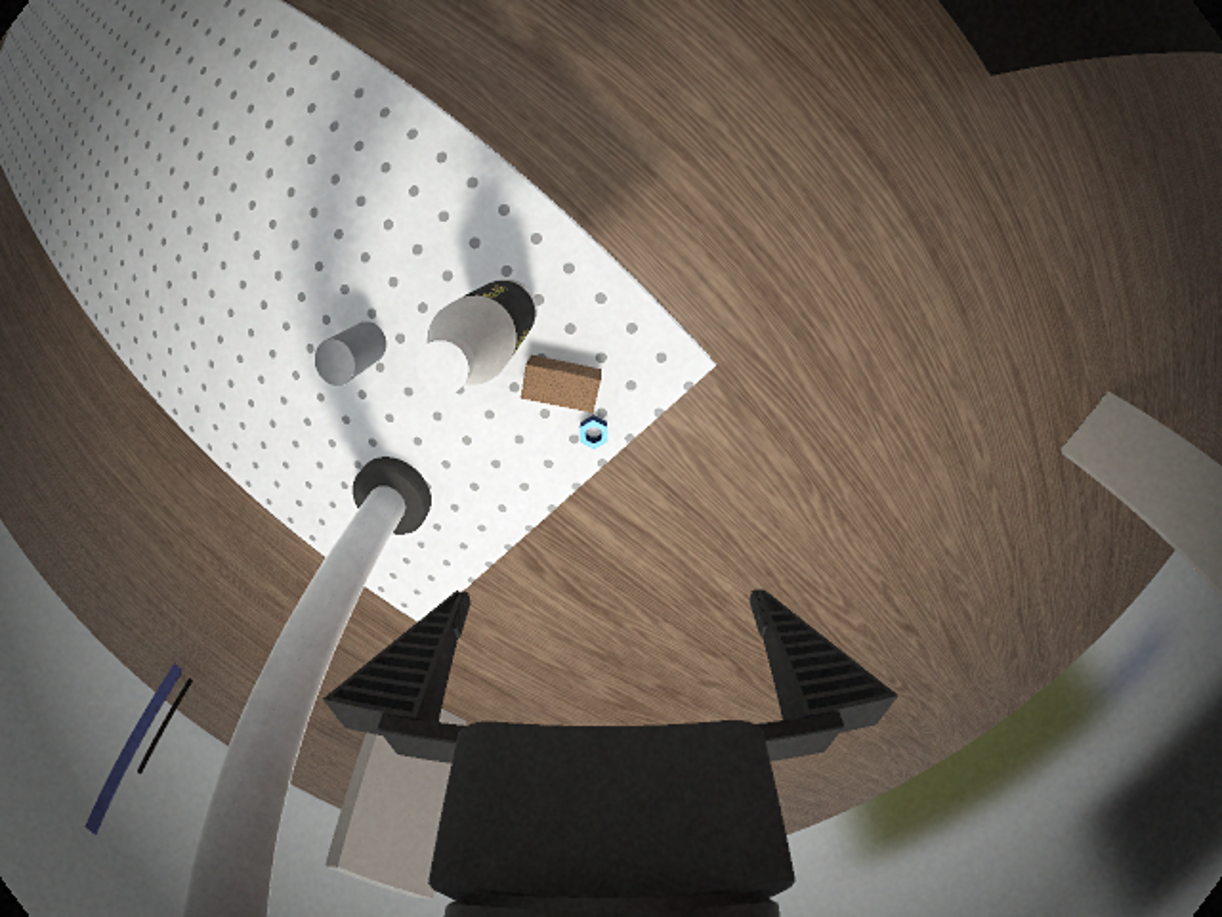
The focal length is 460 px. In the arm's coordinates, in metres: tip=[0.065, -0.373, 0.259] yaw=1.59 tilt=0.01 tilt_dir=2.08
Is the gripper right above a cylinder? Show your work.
Cylinder: pixel (350, 352)
Spot straight below the gripper: (606, 367)
Gap right in the picture: about -0.208 m
Gap up in the picture: about 0.043 m
Picture right, in the arm's axes = (cos(yaw), sin(yaw)) = (cos(1.59), sin(1.59)) = (-0.019, 1.000)
Picture up, in the arm's axes = (-sin(yaw), cos(yaw)) = (-1.000, -0.019)
Move = gap right * picture right + gap up * picture up = -0.208 * (-0.019, 1.000) + 0.043 * (-1.000, -0.019) = (-0.039, -0.209) m
Goal = tip + move = (0.065, -0.373) + (-0.039, -0.209) = (0.026, -0.582) m
Distance to move = sqrt((-0.039)^2 + (-0.209)^2) = 0.213 m
Lined up (within 0.02 m)? 0.213 >= 0.02, so no
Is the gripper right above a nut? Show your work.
Nut: pixel (594, 423)
Spot straight below the gripper: (606, 367)
Gap right in the picture: about -0.011 m
Gap up in the picture: about -0.049 m
Picture right, in the arm's axes = (cos(yaw), sin(yaw)) = (cos(1.59), sin(1.59)) = (-0.019, 1.000)
Picture up, in the arm's axes = (-sin(yaw), cos(yaw)) = (-1.000, -0.019)
Move = gap right * picture right + gap up * picture up = -0.011 * (-0.019, 1.000) + (-0.049) * (-1.000, -0.019) = (0.049, -0.010) m
Goal = tip + move = (0.065, -0.373) + (0.049, -0.010) = (0.114, -0.383) m
Distance to move = sqrt(0.049^2 + (-0.010)^2) = 0.050 m
Lined up (within 0.02 m)? 0.050 >= 0.02, so no
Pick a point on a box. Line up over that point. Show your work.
Box: pixel (560, 383)
Spot straight below the gripper: (606, 367)
Gap right in the picture: about -0.038 m
Gap up in the picture: about -0.004 m
Picture right, in the arm's axes = (cos(yaw), sin(yaw)) = (cos(1.59), sin(1.59)) = (-0.019, 1.000)
Picture up, in the arm's axes = (-sin(yaw), cos(yaw)) = (-1.000, -0.019)
Move = gap right * picture right + gap up * picture up = -0.038 * (-0.019, 1.000) + (-0.004) * (-1.000, -0.019) = (0.005, -0.038) m
Goal = tip + move = (0.065, -0.373) + (0.005, -0.038) = (0.070, -0.411) m
Distance to move = sqrt(0.005^2 + (-0.038)^2) = 0.038 m
Lined up to begin with (within 0.02 m)? 0.038 >= 0.02, so no
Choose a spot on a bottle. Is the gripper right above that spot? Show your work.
Bottle: pixel (480, 335)
Spot straight below the gripper: (606, 367)
Gap right in the picture: about -0.072 m
Gap up in the picture: about 0.065 m
Picture right, in the arm's axes = (cos(yaw), sin(yaw)) = (cos(1.59), sin(1.59)) = (-0.019, 1.000)
Picture up, in the arm's axes = (-sin(yaw), cos(yaw)) = (-1.000, -0.019)
Move = gap right * picture right + gap up * picture up = -0.072 * (-0.019, 1.000) + 0.065 * (-1.000, -0.019) = (-0.064, -0.073) m
Goal = tip + move = (0.065, -0.373) + (-0.064, -0.073) = (0.001, -0.446) m
Distance to move = sqrt((-0.064)^2 + (-0.073)^2) = 0.097 m
Lined up (within 0.02 m)? 0.097 >= 0.02, so no
